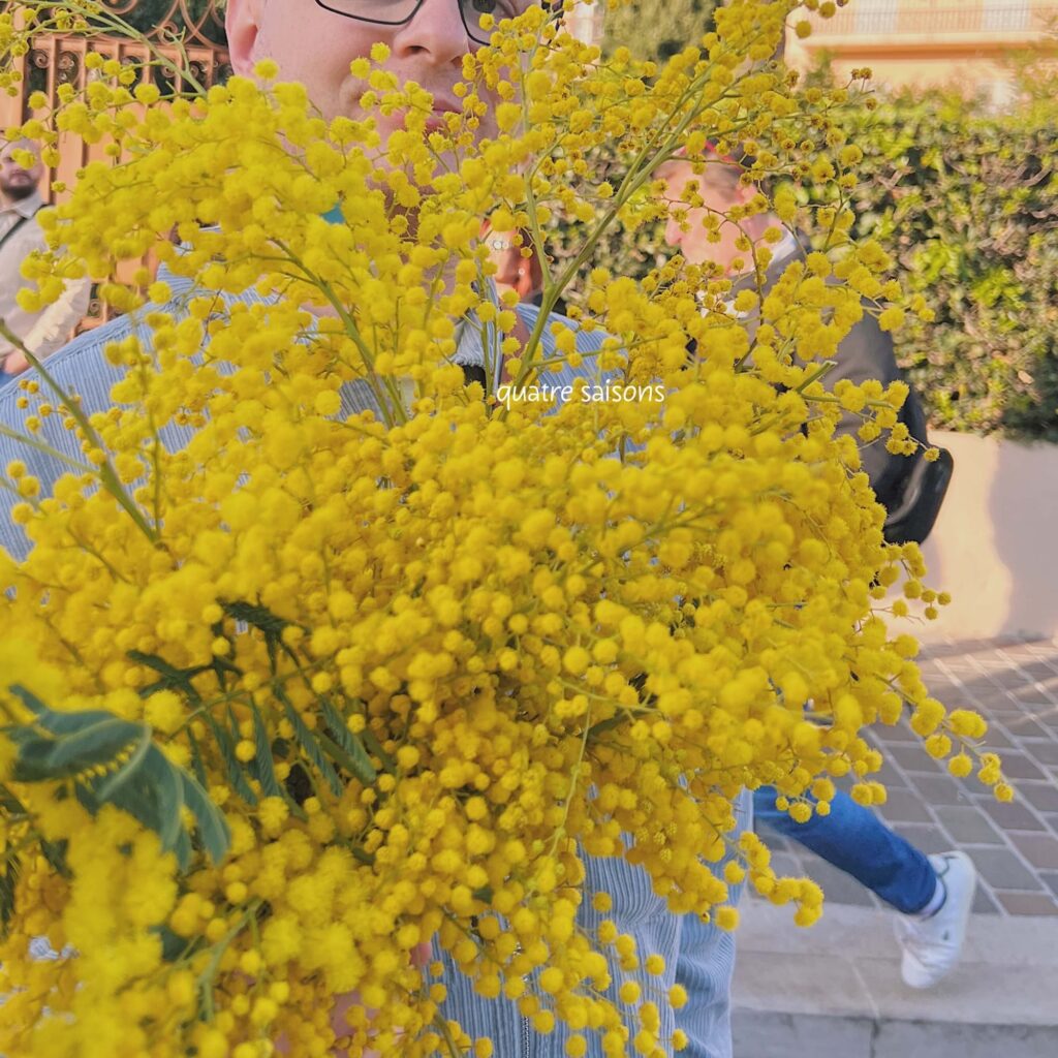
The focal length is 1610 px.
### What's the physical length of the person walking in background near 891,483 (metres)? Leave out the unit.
1.58

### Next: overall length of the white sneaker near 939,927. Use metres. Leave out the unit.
0.27

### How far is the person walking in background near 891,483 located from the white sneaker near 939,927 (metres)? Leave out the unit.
0.85

